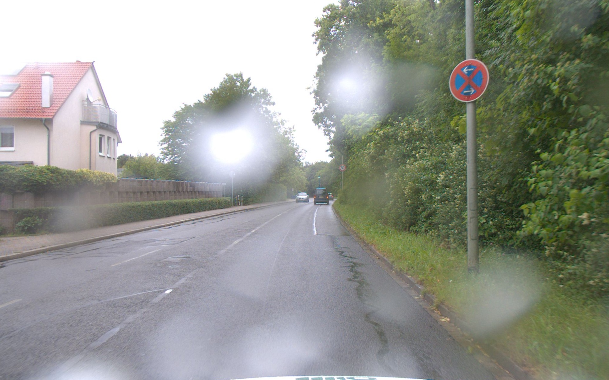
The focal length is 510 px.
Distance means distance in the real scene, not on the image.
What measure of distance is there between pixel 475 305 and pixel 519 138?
290 centimetres

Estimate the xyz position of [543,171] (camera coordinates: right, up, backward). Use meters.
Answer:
(2.84, 0.18, -6.21)

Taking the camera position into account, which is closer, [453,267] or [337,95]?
[453,267]

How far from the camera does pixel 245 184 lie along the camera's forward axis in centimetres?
5559

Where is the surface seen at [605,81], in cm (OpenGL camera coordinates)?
(325, 110, -563)

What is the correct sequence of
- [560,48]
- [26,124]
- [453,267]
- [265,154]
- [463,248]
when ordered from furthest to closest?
1. [265,154]
2. [26,124]
3. [463,248]
4. [453,267]
5. [560,48]

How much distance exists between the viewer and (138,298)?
6988mm

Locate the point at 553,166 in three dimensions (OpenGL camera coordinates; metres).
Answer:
(3.20, 0.26, -6.72)

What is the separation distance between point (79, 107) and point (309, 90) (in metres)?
16.2

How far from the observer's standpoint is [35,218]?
17.6 meters

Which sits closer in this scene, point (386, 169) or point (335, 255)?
point (335, 255)

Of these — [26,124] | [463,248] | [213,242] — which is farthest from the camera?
[26,124]

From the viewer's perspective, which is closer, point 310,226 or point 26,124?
point 310,226

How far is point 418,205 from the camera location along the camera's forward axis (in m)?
14.2

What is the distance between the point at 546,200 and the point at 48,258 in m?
10.5

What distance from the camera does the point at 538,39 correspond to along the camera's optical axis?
671 centimetres

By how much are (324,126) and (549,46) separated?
2688cm

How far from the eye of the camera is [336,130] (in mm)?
37301

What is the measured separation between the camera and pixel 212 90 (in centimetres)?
5581

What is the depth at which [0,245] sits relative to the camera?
556 inches

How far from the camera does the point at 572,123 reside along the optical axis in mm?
6863

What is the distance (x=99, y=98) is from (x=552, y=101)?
1414 inches

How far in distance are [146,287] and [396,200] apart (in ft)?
27.7
